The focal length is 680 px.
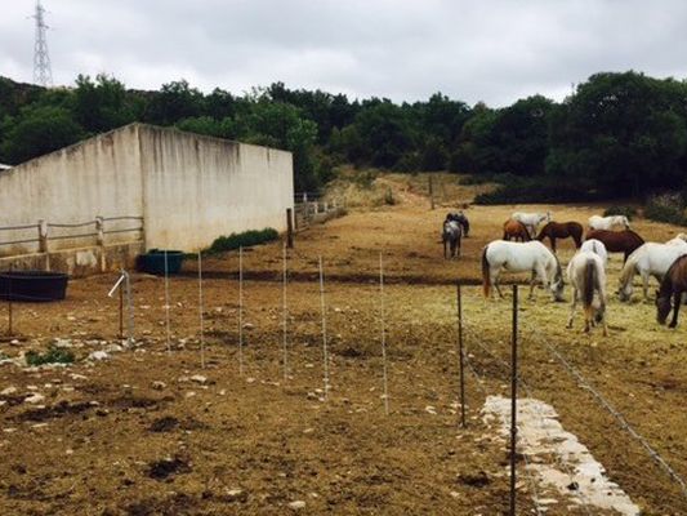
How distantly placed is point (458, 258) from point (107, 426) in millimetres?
16337

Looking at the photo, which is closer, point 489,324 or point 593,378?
point 593,378

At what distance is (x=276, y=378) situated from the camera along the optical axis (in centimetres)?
824

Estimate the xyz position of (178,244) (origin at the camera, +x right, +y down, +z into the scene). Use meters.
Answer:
(-5.24, -0.43, 21.69)

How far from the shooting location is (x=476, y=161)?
61.4 m

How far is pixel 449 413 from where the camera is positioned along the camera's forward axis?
7.05m

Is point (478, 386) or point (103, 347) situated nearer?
point (478, 386)

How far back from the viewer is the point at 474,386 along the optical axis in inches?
318

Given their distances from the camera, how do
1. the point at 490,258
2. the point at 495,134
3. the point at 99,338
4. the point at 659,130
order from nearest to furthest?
the point at 99,338
the point at 490,258
the point at 659,130
the point at 495,134

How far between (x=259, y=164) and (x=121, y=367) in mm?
21530

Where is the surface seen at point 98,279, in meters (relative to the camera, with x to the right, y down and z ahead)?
(-5.98, 0.52, 16.71)

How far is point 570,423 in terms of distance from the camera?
669 cm

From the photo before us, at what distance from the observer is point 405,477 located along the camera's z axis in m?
5.34

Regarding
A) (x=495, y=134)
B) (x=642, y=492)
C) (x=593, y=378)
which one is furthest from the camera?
(x=495, y=134)

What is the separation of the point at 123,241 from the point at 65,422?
1321cm

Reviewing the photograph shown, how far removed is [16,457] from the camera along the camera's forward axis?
560cm

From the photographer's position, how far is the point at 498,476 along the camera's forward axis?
17.8 feet

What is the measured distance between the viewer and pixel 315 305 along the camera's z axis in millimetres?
13450

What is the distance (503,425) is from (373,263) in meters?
13.8

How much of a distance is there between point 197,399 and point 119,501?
7.82ft

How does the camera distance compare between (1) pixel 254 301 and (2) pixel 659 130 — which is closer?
(1) pixel 254 301

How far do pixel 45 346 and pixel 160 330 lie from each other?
182cm

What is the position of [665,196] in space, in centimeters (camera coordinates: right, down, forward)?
(2096, -398, 4378)
